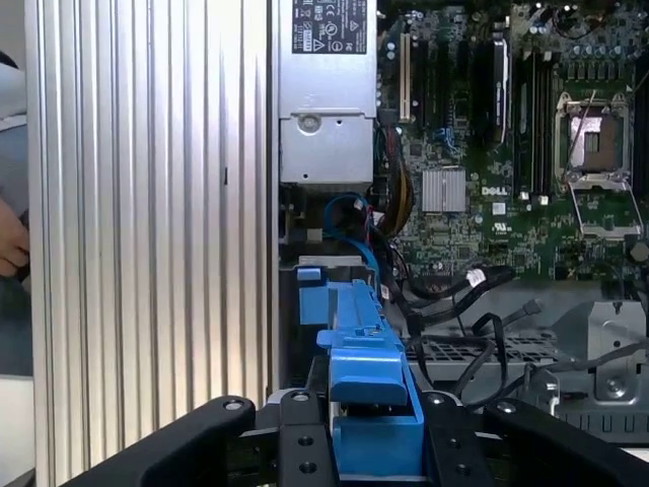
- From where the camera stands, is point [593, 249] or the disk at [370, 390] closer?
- The disk at [370, 390]
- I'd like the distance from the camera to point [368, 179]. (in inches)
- 10.6 inches
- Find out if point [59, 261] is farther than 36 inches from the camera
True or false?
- False
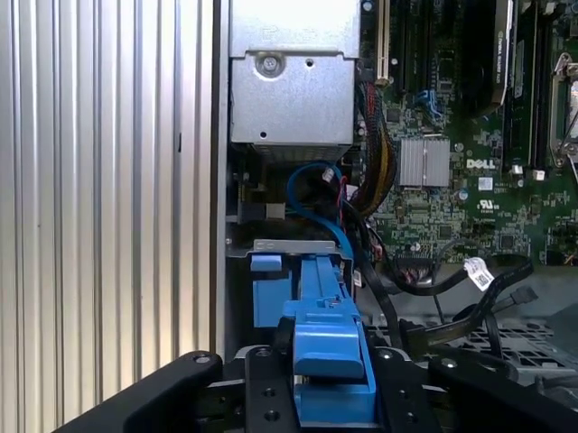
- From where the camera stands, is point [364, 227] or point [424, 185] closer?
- Point [364, 227]
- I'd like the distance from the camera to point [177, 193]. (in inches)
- 13.8 inches
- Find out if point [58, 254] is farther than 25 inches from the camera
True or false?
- False
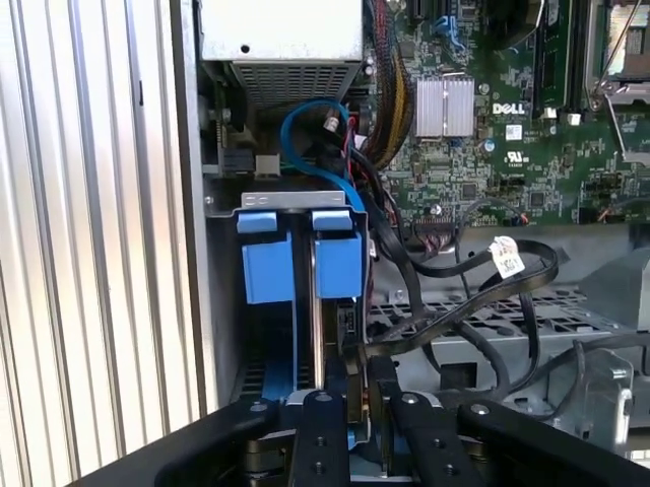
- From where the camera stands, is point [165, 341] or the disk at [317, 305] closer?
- The disk at [317, 305]
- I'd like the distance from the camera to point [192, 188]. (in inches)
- 6.2 inches
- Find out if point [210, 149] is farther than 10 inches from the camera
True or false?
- False
